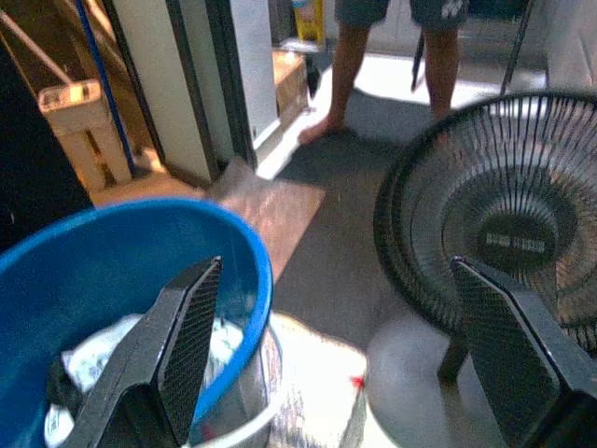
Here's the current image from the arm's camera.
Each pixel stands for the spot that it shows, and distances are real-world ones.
distance from the point at column 520, row 386 to the point at column 334, row 98 is roughly 140.7 cm
Of the two, the point at column 334, row 98 and the point at column 294, row 430, the farther is the point at column 334, row 98.
Seen from the camera, of the point at column 520, row 386 and the point at column 334, row 286 the further one is the point at column 334, row 286.
The distance from the camera to the point at column 328, row 277 is 97.7 cm.
Relative to the camera, the point at column 256, row 131 sits at a depth of 127.7 cm.
The point at column 118, row 135 has a depth from the camera of 133.2 cm.
A straight line from the point at column 118, row 135 to the point at column 334, row 286 would be 93.6 cm long.
